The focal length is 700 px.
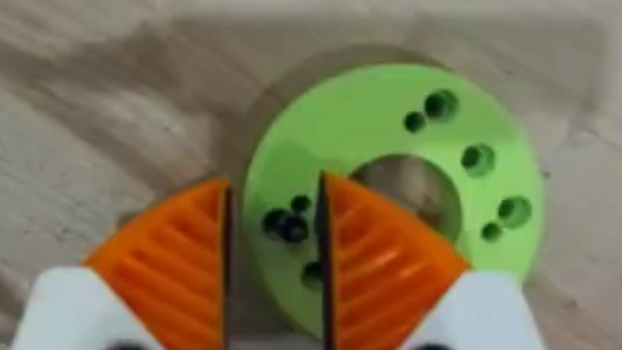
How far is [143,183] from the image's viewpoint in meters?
0.21

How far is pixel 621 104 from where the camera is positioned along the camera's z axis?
23.1 cm

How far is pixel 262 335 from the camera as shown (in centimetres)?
22.4

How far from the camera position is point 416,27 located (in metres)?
0.22

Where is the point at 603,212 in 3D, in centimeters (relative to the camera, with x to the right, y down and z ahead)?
(9.5, 1.2, 23.5)

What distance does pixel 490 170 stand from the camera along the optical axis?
0.708ft

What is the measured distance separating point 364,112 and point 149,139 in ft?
0.22

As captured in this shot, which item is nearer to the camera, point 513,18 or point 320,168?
point 320,168

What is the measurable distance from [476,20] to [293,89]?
6.1 cm

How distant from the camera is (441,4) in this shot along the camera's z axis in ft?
0.72

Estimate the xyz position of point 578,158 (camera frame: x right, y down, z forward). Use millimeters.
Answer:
(85, -5, 232)

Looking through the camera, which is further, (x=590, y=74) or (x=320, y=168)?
(x=590, y=74)

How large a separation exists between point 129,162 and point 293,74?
0.187ft

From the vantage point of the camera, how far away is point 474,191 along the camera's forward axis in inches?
8.39

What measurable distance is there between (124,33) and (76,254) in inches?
2.74

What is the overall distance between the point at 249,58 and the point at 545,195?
10.4cm

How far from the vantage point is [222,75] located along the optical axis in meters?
0.21

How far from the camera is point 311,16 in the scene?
21.5 centimetres

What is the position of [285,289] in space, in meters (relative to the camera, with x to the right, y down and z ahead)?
(-0.007, 0.033, 0.201)

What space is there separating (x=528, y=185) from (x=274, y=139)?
79 millimetres

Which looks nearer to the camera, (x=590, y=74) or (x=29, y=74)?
(x=29, y=74)
